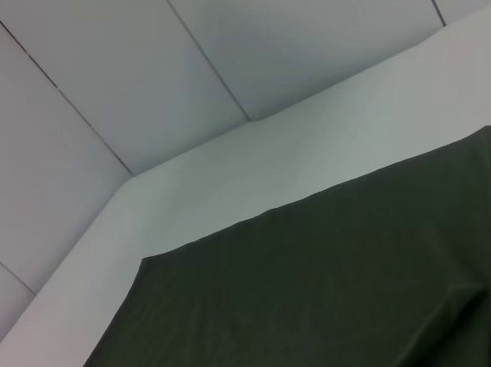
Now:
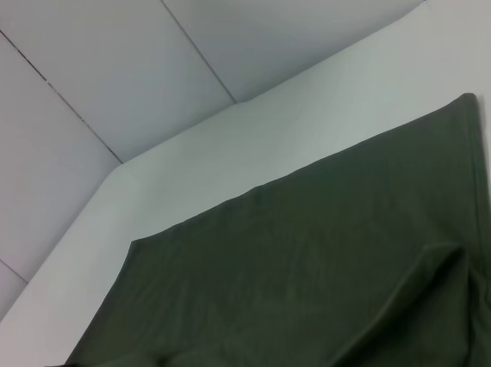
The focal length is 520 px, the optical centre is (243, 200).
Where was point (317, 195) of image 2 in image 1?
[333, 222]
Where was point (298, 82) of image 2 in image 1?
[313, 103]
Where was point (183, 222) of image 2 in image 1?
[195, 241]
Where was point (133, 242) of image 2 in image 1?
[143, 259]
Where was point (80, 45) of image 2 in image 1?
[97, 59]
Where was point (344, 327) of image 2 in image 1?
[362, 364]
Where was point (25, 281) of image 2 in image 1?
[33, 292]
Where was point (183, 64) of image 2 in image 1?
[198, 80]
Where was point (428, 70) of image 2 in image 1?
[448, 98]
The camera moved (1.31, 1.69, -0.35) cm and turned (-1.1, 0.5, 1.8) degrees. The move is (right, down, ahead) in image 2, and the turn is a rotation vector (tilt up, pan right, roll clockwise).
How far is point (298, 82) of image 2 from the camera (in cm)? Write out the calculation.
Match in image 1: (313, 103)
Lens distortion: small
Without the rotation = (313, 103) rotated by (1.1, -0.5, -1.8) degrees = (305, 91)
Disparity in y = 91 - 82 = 9 px, too small to triangulate
Estimated depth ~ 93.6 cm
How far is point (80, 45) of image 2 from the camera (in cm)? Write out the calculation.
Match in image 1: (97, 59)
Lens distortion: small
Without the rotation = (97, 59) rotated by (1.1, -0.5, -1.8) degrees = (87, 53)
Disparity in y = 53 - 45 = 8 px, too small to triangulate
Estimated depth ~ 108.2 cm
